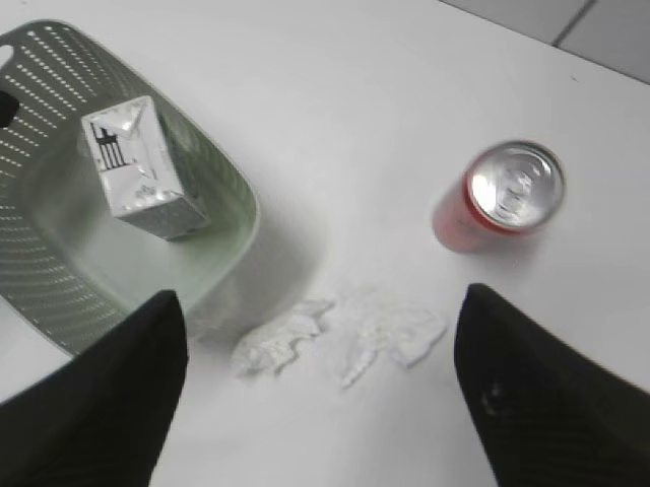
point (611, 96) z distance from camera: 42.3 centimeters.
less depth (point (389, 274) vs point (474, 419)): Point (474, 419).
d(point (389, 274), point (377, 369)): 7.9 centimeters.
